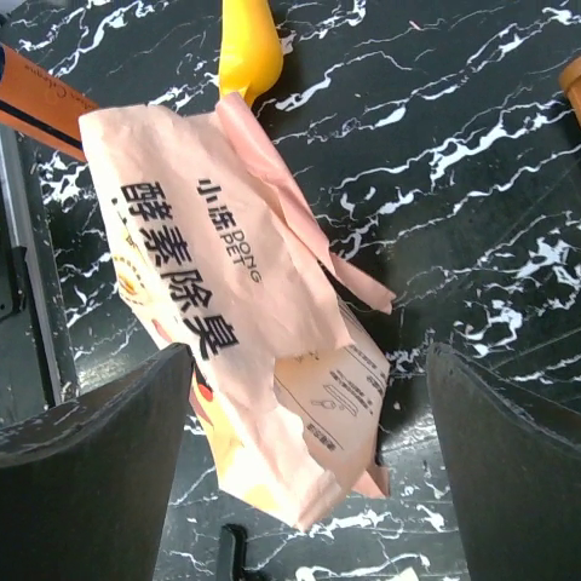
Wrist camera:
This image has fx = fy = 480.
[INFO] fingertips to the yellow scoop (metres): 0.32
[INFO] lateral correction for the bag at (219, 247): left
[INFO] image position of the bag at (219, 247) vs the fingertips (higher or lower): higher
